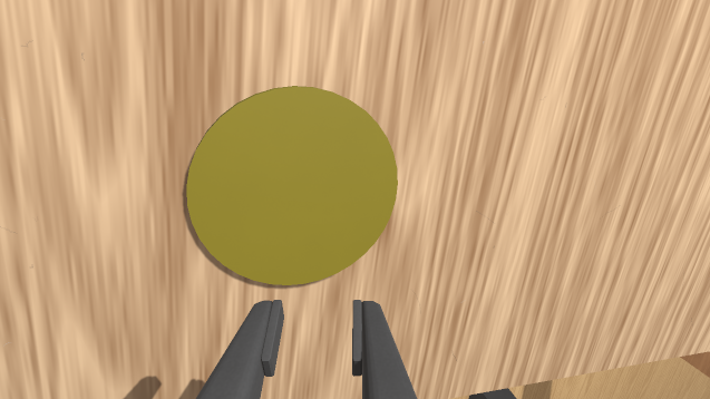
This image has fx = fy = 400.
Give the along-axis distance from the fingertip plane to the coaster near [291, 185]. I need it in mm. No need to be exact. approx. 83mm
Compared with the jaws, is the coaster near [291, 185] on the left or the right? left
